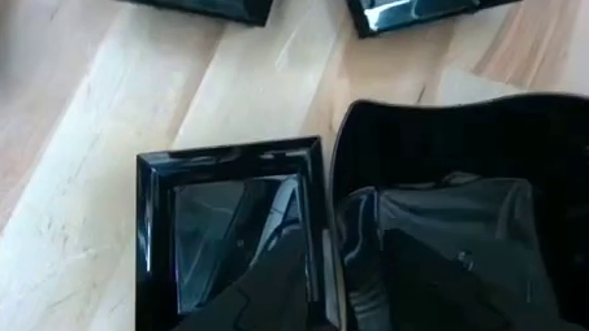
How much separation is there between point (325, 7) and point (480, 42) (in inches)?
2.48

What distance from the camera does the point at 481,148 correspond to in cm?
14.0

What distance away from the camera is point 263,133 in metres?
0.160

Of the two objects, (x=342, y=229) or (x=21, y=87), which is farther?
(x=21, y=87)

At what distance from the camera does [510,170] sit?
138 mm

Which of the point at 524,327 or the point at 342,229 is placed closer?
the point at 524,327

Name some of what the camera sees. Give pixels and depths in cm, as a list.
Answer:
- small square plate (232,227): 14.5 cm
- larger wavy-edged square dish (511,209): 13.5 cm

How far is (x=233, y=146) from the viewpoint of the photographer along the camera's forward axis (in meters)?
0.149

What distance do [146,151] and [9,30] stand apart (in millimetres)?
84

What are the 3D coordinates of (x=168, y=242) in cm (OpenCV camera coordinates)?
(-4.3, 2.6, 14.4)

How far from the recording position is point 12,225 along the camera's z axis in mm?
158

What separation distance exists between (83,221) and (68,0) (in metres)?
0.097

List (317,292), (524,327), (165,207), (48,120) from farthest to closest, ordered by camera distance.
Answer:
(48,120) → (165,207) → (317,292) → (524,327)

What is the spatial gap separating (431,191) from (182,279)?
88 mm

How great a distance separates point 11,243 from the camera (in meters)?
0.156

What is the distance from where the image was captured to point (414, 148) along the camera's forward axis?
0.465 feet

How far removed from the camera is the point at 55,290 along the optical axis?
0.491ft

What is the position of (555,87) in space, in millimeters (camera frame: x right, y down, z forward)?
(99, -30, 156)
